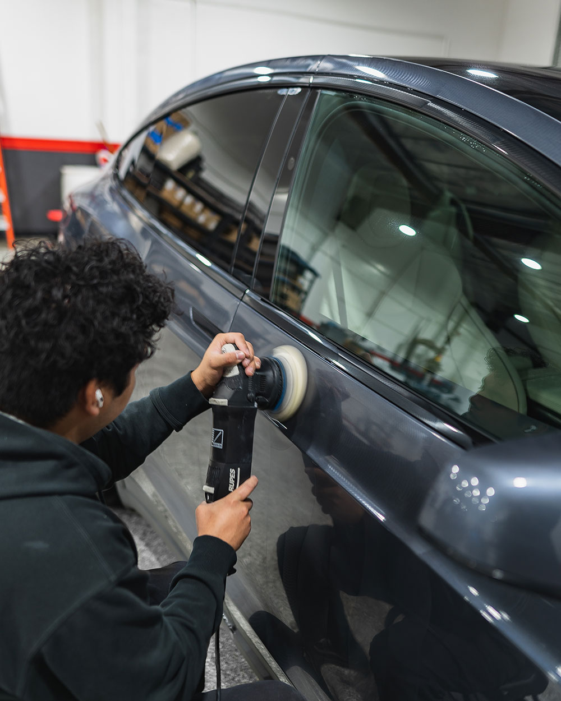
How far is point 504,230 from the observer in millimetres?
998

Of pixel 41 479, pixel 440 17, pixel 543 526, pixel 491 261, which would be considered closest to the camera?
pixel 543 526

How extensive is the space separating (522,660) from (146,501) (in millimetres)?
1349

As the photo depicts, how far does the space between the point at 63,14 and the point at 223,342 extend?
21.3ft

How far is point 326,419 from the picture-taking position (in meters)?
1.09

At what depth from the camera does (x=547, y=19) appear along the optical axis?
7285 millimetres

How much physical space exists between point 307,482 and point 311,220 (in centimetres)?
53

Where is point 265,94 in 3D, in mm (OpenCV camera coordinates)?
(-37, -620, 1582)

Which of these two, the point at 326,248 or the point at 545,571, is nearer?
the point at 545,571

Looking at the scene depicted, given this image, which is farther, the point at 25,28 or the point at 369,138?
the point at 25,28

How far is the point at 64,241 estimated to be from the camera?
245cm

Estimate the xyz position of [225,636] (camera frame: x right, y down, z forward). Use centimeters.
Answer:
(-16, 82, 187)

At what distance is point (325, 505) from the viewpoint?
3.51 ft

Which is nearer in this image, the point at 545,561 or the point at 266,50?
the point at 545,561

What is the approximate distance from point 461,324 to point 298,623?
1.99 ft

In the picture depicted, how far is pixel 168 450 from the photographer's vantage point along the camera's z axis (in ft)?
5.66

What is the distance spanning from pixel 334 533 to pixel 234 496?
6.7 inches

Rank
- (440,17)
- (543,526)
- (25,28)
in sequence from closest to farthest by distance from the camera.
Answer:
(543,526) → (25,28) → (440,17)

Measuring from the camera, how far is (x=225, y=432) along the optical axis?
1.12 m

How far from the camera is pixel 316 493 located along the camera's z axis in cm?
109

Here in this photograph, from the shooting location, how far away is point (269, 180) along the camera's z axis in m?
1.44

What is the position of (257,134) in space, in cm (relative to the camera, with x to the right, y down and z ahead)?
(-5, -52, 156)

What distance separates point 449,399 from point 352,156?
555 millimetres
